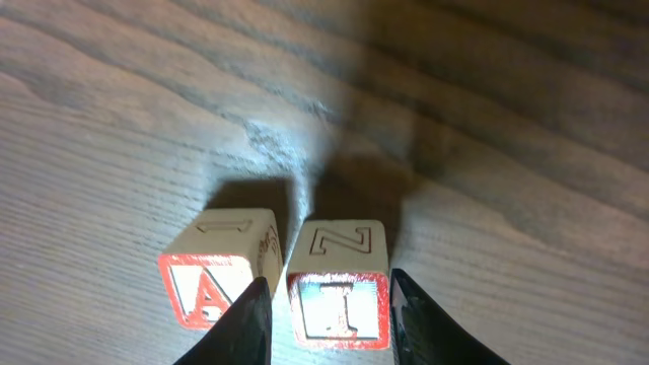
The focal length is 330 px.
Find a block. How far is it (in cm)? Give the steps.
Position in the image: (224, 252)
Endpoints: (167, 291), (276, 230)
Size in pixels = √((276 - 167)² + (291 - 230)²) = 125 px
Real size ≈ 3.9 cm
Depth = focal length × real size / size in pixels = 330 × 3.9 / 125 = 10.3 cm
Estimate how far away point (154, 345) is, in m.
0.158
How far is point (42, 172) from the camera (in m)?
0.128
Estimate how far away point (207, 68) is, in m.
0.105
